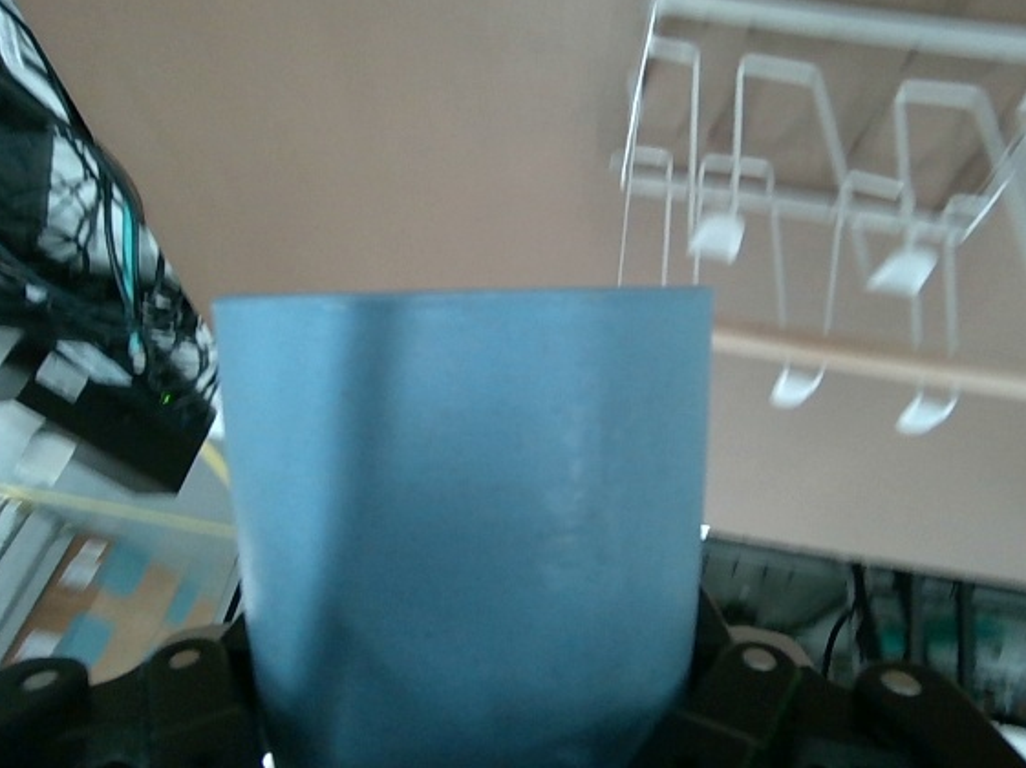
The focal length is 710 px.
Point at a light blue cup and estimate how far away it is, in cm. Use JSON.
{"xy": [470, 467], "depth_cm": 8.5}
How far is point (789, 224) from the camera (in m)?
0.492
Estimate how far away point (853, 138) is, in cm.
42.5
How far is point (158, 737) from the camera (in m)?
0.085
